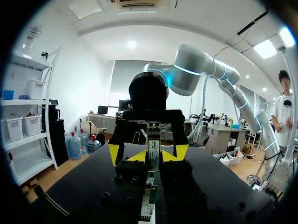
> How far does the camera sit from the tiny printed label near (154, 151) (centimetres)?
10.3 centimetres
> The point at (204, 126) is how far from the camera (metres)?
2.067 metres
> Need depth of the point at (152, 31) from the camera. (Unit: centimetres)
148.1 centimetres
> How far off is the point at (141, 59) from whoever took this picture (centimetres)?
289.2 centimetres
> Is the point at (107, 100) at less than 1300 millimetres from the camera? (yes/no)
no
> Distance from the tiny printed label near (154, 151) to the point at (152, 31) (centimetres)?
221.2 centimetres
